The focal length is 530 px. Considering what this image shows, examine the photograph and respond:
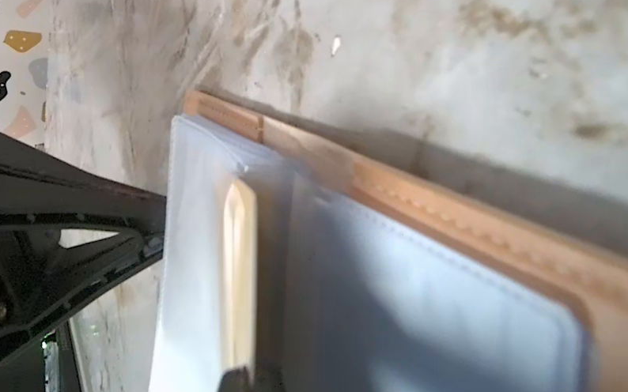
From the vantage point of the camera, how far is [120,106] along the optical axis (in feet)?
0.90

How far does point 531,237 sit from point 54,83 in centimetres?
51.6

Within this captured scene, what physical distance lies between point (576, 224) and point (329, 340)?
54 millimetres

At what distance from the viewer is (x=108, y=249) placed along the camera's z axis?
0.19 metres

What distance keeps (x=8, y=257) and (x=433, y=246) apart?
150mm

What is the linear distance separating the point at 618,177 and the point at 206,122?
0.381 ft

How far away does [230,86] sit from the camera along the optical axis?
159 millimetres

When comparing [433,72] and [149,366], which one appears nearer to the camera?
[433,72]

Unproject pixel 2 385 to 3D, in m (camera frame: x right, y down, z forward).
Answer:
(-0.234, 0.130, 0.402)

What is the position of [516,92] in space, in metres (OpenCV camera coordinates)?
(0.029, -0.015, 0.080)

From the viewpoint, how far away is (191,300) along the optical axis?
16.6 cm

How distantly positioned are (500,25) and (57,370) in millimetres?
425

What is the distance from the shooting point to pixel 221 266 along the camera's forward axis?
14.9cm

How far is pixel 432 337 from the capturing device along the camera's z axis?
0.09 m

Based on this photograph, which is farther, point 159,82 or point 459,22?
point 159,82

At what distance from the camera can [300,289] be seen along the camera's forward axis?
4.79 inches

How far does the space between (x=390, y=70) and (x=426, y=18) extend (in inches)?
0.48

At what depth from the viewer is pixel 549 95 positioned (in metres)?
0.08

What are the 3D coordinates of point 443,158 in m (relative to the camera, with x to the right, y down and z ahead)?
(0.021, -0.007, 0.093)

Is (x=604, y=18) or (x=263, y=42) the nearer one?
(x=604, y=18)

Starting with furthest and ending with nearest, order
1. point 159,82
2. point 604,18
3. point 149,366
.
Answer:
point 149,366, point 159,82, point 604,18

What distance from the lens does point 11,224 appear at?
16.2cm

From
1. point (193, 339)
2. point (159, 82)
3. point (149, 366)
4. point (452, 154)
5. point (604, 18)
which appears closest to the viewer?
point (604, 18)
